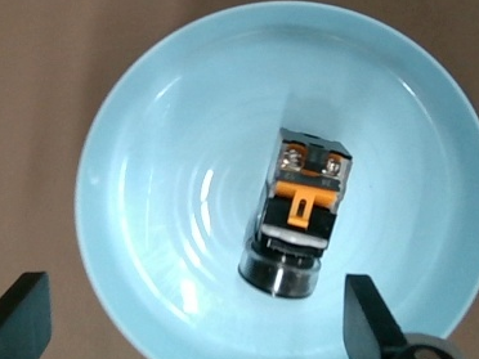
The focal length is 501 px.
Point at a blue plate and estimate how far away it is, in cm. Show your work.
Pixel: (149, 186)
Edges: (102, 304), (464, 96)
Apparent size = √((464 − 102)² + (304 − 96)²) = 418 px
Real size ≈ 18.4 cm
Distance = focal length × real size ÷ apparent size = 501 × 18.4 ÷ 418 = 22.1 cm
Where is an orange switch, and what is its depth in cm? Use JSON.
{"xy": [297, 214], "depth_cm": 20.4}
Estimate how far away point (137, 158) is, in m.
0.23
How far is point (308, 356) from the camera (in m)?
0.24
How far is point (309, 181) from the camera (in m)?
0.20
